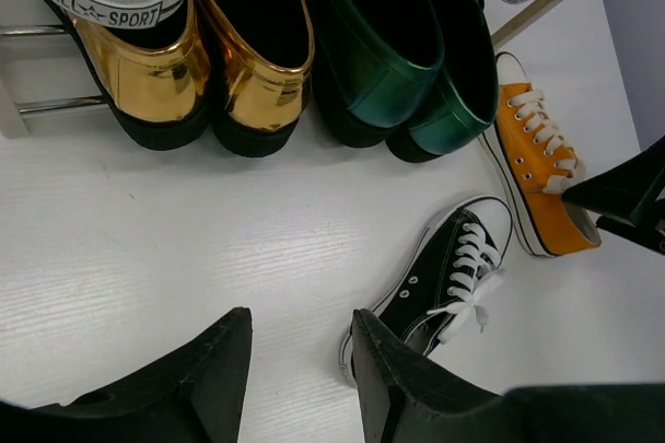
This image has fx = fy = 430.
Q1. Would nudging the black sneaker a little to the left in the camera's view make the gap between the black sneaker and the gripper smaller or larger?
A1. smaller

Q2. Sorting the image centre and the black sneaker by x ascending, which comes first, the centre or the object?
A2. the centre

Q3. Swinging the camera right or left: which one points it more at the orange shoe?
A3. right

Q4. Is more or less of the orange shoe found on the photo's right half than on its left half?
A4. more

